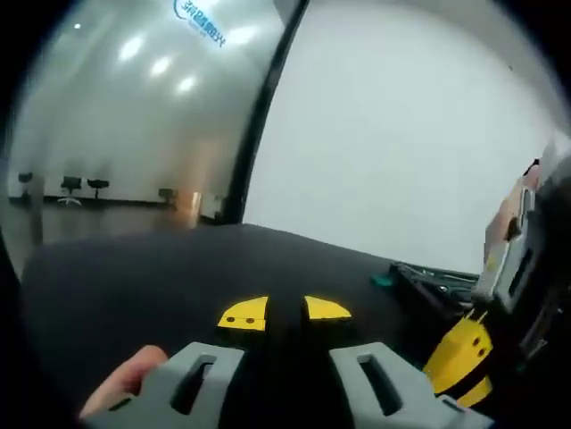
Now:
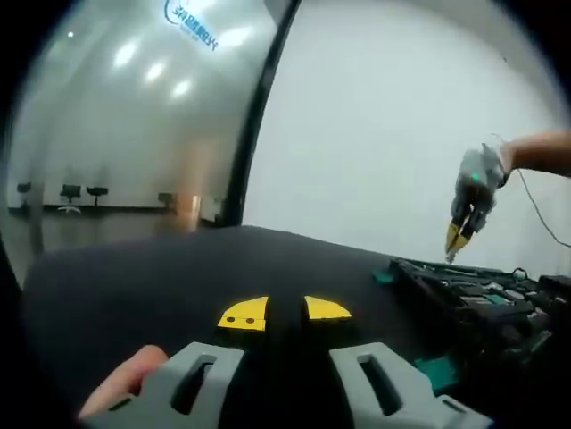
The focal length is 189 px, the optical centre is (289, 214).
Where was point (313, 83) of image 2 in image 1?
[318, 84]
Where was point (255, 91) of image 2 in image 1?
[260, 90]
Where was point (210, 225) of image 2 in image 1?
[210, 222]
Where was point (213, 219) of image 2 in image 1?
[213, 216]
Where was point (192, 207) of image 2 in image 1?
[192, 204]
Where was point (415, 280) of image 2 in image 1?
[414, 284]
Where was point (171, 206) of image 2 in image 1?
[171, 202]
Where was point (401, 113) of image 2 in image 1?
[405, 117]
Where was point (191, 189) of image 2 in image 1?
[192, 185]
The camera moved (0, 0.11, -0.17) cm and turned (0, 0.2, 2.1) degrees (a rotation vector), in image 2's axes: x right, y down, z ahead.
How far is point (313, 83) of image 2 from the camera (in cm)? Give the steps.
Same point in image 1: (318, 84)
Lens distortion: too large to triangulate
Estimated depth ~ 62.4 cm
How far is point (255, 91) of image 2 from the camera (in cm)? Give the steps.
Same point in image 1: (260, 90)
Lens distortion: too large to triangulate
Estimated depth ~ 63.7 cm
